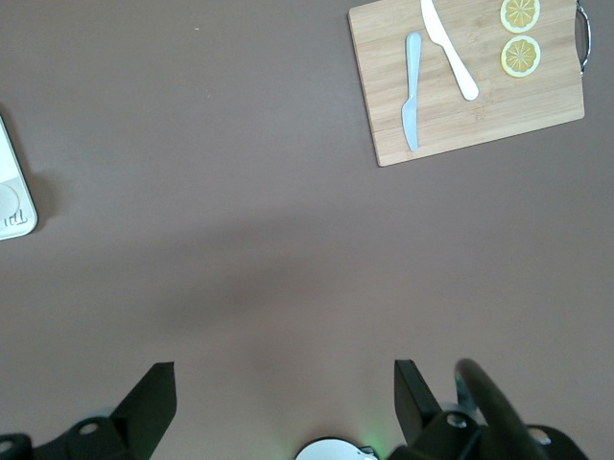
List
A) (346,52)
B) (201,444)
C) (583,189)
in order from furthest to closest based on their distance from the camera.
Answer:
(201,444)
(583,189)
(346,52)

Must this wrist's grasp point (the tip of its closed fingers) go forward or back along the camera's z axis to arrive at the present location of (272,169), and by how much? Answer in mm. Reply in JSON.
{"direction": "forward", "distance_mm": 442}

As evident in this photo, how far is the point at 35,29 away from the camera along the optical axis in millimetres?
559

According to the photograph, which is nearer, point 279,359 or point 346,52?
point 346,52

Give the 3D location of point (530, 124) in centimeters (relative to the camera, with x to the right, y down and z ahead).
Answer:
(35.4, -17.3, 59.0)

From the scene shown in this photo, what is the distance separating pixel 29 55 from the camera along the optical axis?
567mm

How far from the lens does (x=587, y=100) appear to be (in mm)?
586

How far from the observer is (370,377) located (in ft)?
2.249

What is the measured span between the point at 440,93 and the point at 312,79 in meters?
0.202

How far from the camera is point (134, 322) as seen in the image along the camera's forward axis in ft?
2.167

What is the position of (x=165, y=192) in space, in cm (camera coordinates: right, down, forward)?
(-23.8, -6.5, 61.3)

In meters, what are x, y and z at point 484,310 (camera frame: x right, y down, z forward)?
(0.313, 0.140, 0.659)

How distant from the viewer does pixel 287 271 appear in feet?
2.105

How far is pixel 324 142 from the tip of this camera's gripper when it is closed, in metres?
0.480

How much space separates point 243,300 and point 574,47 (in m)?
0.668

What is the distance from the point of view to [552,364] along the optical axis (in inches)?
26.86

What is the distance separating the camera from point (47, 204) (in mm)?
615

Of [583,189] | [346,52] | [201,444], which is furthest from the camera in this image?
[201,444]

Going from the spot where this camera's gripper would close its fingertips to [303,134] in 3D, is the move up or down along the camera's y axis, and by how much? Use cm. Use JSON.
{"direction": "up", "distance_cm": 21.5}

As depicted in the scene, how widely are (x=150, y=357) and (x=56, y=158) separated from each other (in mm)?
379

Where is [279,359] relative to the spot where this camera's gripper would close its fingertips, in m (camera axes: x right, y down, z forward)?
(-0.043, 0.175, 0.513)

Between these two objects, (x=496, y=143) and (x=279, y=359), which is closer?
(x=496, y=143)

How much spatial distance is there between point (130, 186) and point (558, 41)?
2.339 ft

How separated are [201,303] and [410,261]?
1.216 feet

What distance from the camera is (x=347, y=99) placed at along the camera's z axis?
0.584m

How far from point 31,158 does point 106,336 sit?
32.8cm
